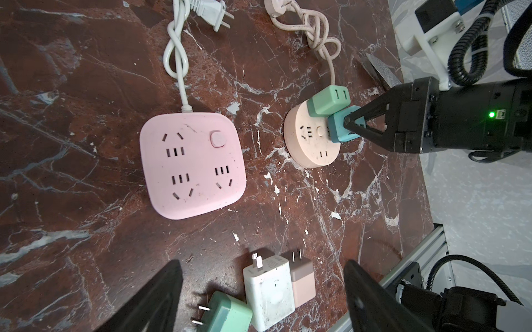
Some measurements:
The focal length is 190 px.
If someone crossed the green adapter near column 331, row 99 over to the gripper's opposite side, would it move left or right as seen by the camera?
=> Left.
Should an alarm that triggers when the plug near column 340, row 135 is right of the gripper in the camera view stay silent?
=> No.
